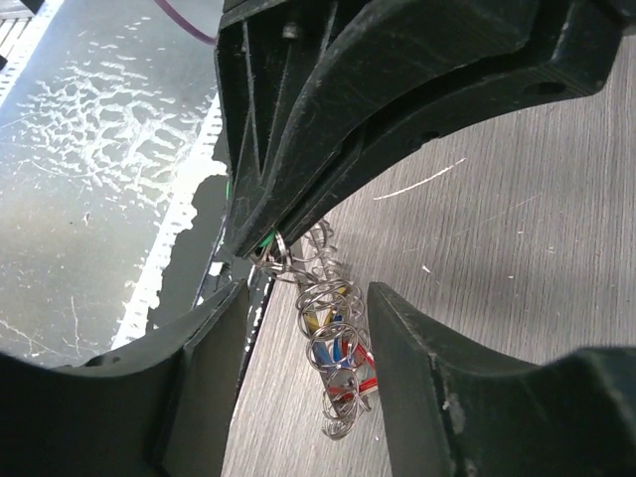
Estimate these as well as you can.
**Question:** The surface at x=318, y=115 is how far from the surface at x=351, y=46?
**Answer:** 2.2 cm

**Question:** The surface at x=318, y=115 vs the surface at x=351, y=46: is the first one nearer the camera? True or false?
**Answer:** False

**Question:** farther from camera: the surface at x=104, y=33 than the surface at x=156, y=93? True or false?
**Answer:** True

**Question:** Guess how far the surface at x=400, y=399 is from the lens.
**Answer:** 9.1 cm

